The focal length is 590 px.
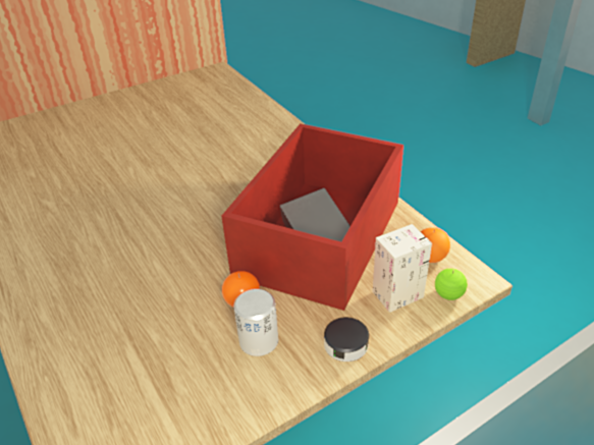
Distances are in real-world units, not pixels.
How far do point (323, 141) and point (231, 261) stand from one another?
38.2 centimetres

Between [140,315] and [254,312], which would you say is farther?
[140,315]

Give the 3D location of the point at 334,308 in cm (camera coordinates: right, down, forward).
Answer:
(7.7, 17.3, 119.6)

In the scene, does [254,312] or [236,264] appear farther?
[236,264]

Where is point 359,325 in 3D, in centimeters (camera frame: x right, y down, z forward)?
(11.8, 19.5, 111.4)

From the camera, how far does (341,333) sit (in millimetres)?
1101

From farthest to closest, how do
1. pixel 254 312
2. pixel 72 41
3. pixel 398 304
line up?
pixel 72 41
pixel 398 304
pixel 254 312

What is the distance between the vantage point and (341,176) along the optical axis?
1458 millimetres

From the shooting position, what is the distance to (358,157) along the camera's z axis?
1.401 metres

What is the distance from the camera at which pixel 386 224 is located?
1.381 meters

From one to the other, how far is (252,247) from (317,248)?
0.487ft

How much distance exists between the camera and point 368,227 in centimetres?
120.9

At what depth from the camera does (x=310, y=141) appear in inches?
56.38

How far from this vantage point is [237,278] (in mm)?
1175

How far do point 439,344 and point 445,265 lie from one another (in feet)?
2.502

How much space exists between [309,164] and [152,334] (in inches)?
22.45

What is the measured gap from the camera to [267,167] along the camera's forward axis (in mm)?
1290
